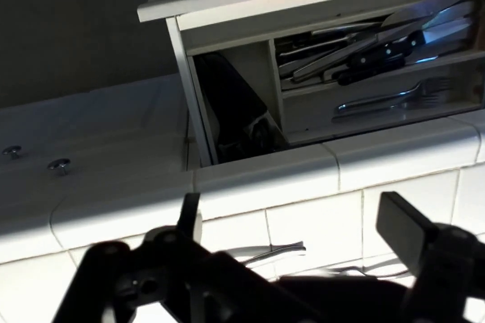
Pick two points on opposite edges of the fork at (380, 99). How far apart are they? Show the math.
Real span ≈ 17.8 cm
Edges: (335, 108), (450, 87)
Apparent span = √((450 - 335)² + (108 - 87)²) = 117 px
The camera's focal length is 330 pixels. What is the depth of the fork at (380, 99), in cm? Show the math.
Distance = focal length × real span / apparent span = 330 × 17.8 / 117 = 50.2 cm
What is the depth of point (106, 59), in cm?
111.3
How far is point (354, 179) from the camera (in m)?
0.36
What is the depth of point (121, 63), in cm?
112.2
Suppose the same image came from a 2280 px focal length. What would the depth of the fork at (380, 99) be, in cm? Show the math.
Distance = focal length × real span / apparent span = 2280 × 17.8 / 117 = 346.9 cm
